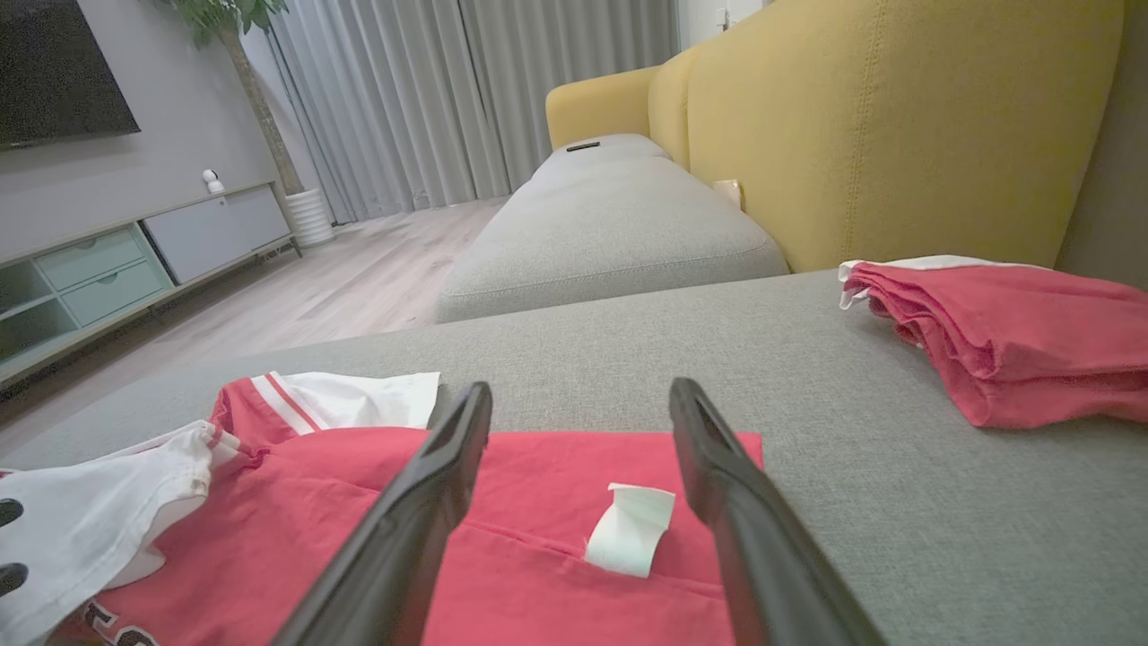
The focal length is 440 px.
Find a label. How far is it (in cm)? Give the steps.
Pixel: (632, 529)
Edge pixels: (614, 572), (645, 487)
Apparent span = √((645 - 614)² + (572 - 487)²) = 90 px
Actual span ≈ 3.3 cm
Depth = focal length × actual span / apparent span = 440 × 3.3 / 90 = 16.1 cm
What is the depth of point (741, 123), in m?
0.87
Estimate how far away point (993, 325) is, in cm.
21.8
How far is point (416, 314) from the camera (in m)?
1.59
